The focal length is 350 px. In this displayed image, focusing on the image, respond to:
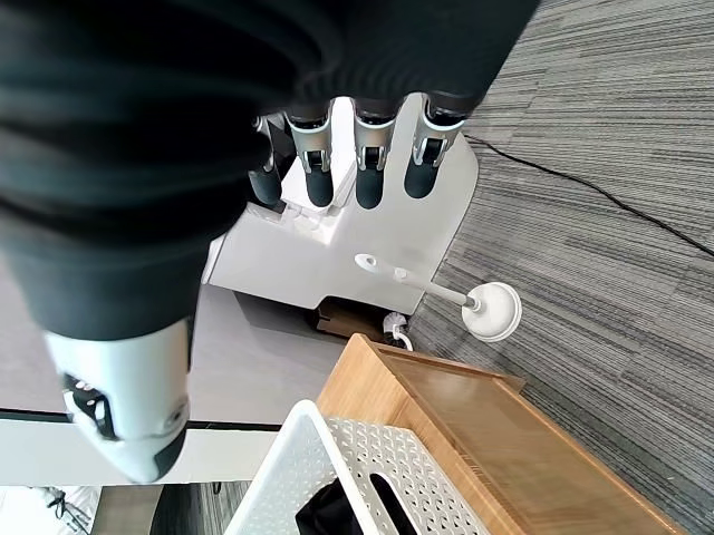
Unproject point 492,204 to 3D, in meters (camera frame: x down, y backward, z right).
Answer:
(-0.197, -0.861, 0.377)

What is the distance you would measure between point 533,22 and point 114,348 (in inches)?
47.33

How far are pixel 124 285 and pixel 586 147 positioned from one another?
2.936ft

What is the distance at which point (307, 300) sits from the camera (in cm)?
79.5

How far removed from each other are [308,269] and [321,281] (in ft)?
0.159

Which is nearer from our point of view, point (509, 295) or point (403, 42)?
point (403, 42)

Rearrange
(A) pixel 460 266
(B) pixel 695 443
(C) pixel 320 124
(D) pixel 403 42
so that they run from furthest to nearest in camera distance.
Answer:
(A) pixel 460 266, (B) pixel 695 443, (C) pixel 320 124, (D) pixel 403 42

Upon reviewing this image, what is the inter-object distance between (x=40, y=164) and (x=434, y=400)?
419mm

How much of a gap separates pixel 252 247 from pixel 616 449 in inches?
27.75

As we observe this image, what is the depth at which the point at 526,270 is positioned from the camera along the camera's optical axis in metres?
0.751

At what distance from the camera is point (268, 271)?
0.718 meters

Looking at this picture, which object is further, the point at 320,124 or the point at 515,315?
the point at 515,315

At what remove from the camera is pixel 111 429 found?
0.258ft

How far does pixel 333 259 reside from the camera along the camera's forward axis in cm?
78.2

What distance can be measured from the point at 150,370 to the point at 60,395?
409mm

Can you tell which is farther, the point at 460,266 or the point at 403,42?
the point at 460,266

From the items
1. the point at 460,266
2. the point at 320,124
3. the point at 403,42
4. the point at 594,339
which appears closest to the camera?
the point at 403,42

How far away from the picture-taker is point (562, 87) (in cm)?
78.6

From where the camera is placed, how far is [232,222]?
71 millimetres

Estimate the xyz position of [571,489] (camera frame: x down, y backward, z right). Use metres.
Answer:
(0.218, -0.371, 0.247)

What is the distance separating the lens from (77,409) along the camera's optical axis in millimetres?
75

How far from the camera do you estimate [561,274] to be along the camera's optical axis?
69.2cm

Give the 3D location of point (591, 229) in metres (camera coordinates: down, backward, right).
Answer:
(-0.107, -0.669, 0.483)
